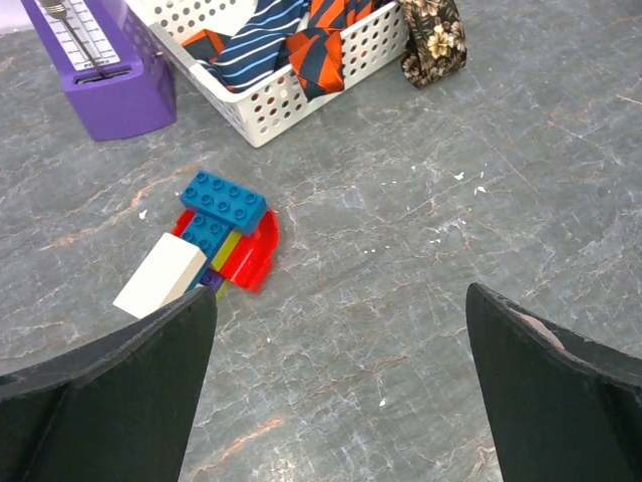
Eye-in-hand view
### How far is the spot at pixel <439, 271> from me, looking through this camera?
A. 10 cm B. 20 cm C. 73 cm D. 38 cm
D. 38 cm

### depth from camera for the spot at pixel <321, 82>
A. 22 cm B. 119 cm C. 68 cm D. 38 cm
D. 38 cm

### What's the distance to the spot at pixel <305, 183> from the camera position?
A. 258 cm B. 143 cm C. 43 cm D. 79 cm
C. 43 cm

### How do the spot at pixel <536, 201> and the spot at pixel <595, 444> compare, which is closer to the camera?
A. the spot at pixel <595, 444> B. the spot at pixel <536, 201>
A. the spot at pixel <595, 444>

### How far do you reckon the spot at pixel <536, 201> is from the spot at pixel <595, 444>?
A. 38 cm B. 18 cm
A. 38 cm

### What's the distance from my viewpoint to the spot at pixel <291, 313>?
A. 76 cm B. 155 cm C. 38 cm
C. 38 cm

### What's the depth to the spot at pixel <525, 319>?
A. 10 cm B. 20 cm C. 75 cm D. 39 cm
A. 10 cm

